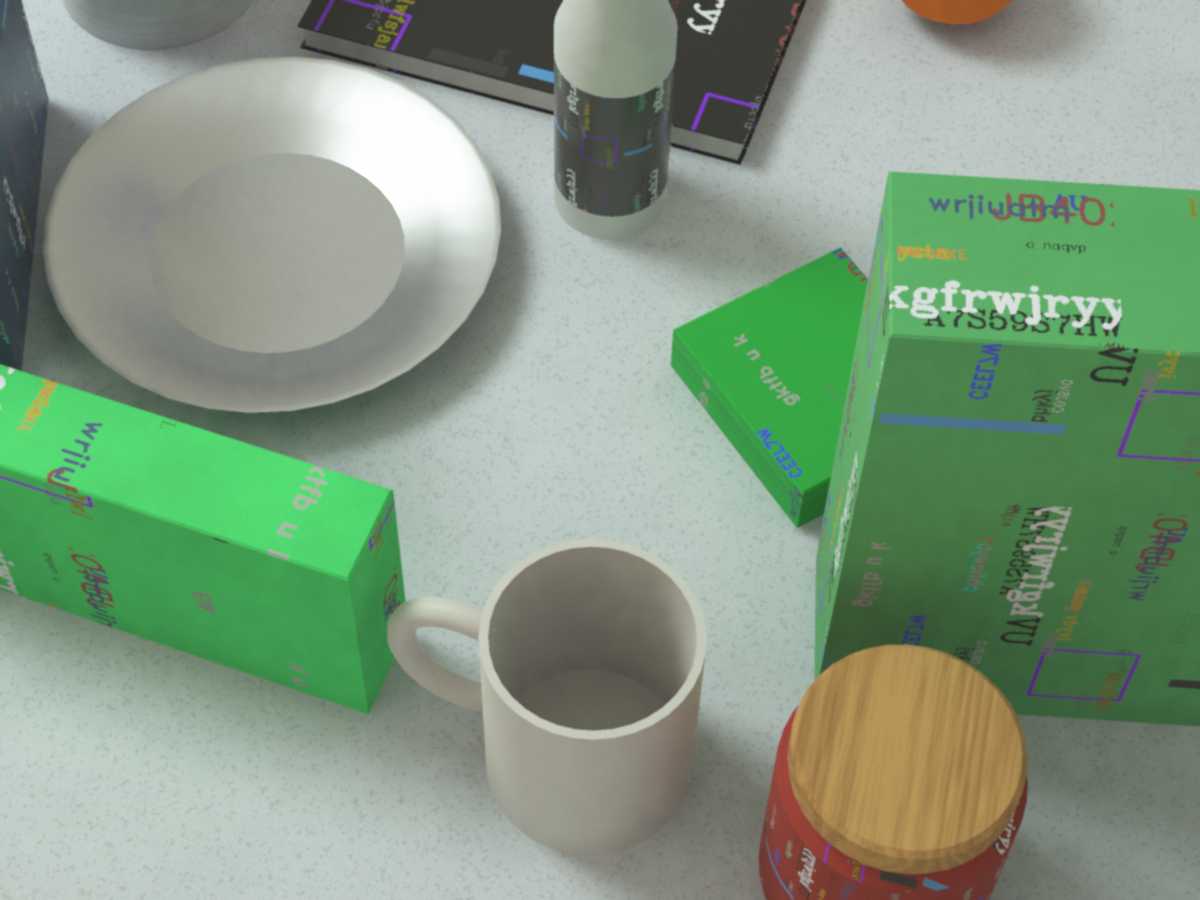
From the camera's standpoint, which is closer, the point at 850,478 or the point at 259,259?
the point at 850,478

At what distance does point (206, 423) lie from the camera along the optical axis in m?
0.874

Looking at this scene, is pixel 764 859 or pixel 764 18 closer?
pixel 764 859

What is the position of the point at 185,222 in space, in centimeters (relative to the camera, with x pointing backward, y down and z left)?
(-92.3, -9.3, 16.9)

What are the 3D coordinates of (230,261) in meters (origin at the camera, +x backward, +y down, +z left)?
(-0.913, -0.076, 0.149)

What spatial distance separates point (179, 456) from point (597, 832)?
0.188 meters

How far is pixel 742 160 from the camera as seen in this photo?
3.118 feet

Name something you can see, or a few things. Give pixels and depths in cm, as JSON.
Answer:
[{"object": "jar", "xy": [894, 783], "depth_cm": 68.7}]

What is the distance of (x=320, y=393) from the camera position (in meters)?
0.860

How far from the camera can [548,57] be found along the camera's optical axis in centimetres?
96.3

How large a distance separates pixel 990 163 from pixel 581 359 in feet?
0.659

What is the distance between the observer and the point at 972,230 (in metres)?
0.648

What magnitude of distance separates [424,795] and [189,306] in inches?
9.17

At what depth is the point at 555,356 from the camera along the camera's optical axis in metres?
0.894

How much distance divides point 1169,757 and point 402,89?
0.410 metres

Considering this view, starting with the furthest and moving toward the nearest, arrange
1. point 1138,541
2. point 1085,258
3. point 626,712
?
point 626,712 > point 1138,541 > point 1085,258

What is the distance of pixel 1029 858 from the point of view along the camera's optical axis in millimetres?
780

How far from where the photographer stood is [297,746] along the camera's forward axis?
799 millimetres
